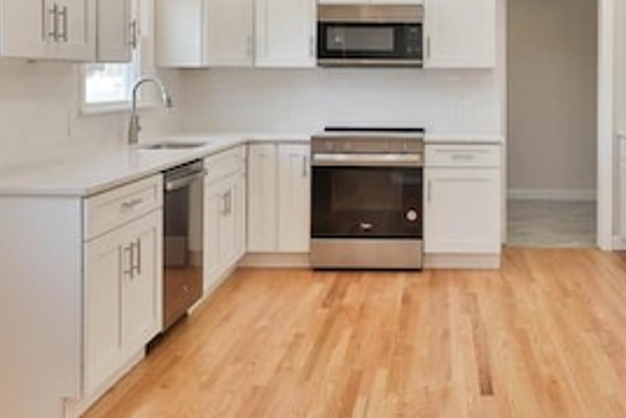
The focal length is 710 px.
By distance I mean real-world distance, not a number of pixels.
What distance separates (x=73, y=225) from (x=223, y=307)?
65.8 inches

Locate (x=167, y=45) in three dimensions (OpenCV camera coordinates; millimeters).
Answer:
(-1010, -1169, 5090)

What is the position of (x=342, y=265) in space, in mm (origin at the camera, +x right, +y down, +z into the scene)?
(225, 370, 5046)

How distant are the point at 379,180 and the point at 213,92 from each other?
1.57m

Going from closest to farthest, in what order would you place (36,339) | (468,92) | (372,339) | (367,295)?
(36,339), (372,339), (367,295), (468,92)

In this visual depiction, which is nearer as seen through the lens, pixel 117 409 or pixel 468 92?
pixel 117 409

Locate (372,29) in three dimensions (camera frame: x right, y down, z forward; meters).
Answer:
(0.43, -1.29, 4.98)

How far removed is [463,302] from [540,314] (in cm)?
47

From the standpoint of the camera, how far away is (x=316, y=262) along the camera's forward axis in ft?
16.6

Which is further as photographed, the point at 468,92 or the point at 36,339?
the point at 468,92

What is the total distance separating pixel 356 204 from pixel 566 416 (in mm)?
2387

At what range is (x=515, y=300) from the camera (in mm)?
4288

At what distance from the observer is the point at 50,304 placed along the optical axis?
292 centimetres

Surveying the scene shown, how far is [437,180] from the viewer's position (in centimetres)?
486

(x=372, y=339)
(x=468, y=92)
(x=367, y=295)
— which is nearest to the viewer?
(x=372, y=339)

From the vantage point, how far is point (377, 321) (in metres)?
4.03

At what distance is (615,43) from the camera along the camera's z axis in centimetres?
511

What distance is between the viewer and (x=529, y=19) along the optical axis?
7687 mm

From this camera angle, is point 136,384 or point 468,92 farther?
point 468,92

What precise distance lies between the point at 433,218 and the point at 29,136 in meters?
2.58

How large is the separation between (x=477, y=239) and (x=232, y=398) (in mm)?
2323

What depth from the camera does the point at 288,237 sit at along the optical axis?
510cm

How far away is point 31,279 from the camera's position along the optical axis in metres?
2.92
